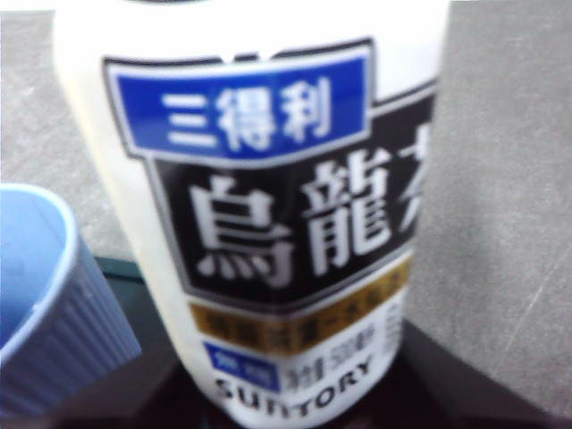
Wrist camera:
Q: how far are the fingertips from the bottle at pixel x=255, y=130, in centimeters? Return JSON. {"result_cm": 8.1}
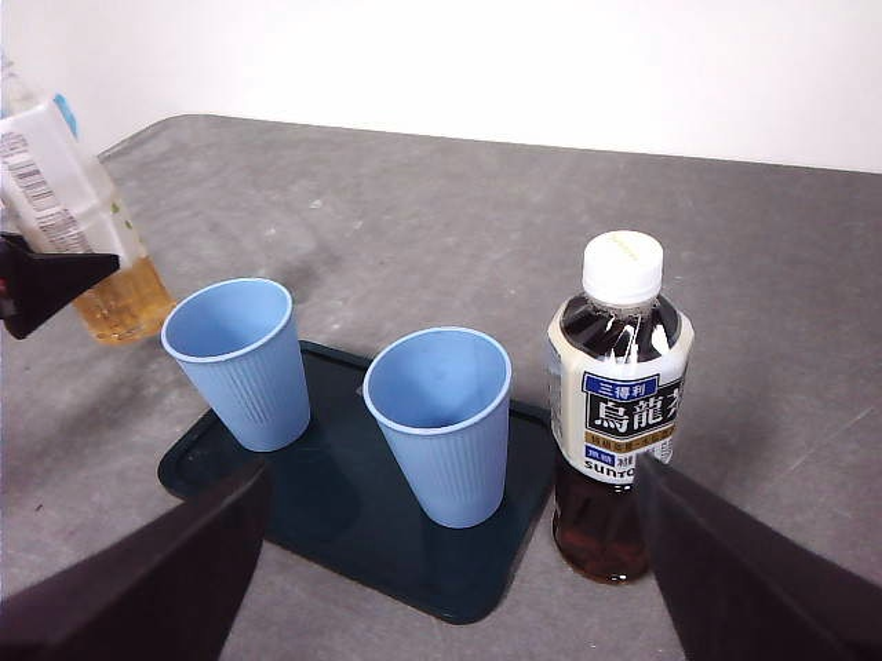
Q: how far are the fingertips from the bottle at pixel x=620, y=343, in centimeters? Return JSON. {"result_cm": 14.7}
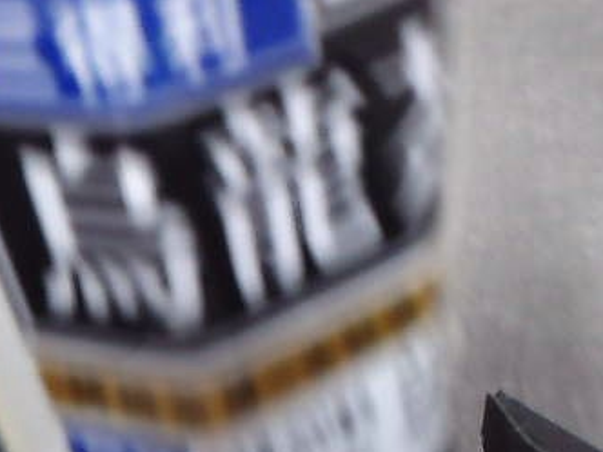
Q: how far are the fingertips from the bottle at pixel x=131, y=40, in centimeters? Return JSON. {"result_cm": 7.3}
